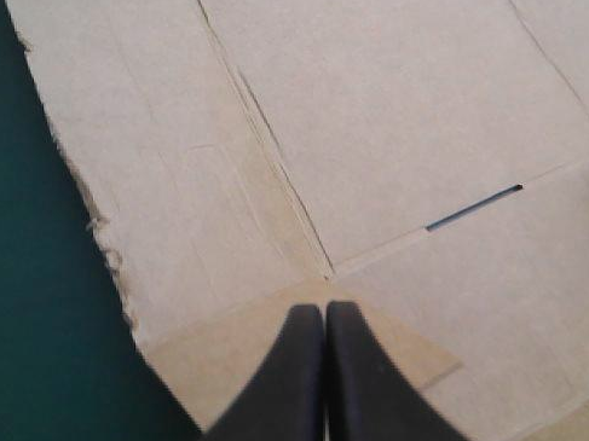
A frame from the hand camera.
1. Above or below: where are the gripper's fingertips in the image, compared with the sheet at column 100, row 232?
In the image, the gripper's fingertips are below the sheet at column 100, row 232.
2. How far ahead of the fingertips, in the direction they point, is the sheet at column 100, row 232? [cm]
To be level with the sheet at column 100, row 232, the gripper must still advance 16.8 cm.
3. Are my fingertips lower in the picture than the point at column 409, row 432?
No.
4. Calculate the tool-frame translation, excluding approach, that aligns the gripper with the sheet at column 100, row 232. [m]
In the tool frame, pointing the fingers straight at the sheet at column 100, row 232 calls for a shift of 0.106 m left and 0.052 m down.
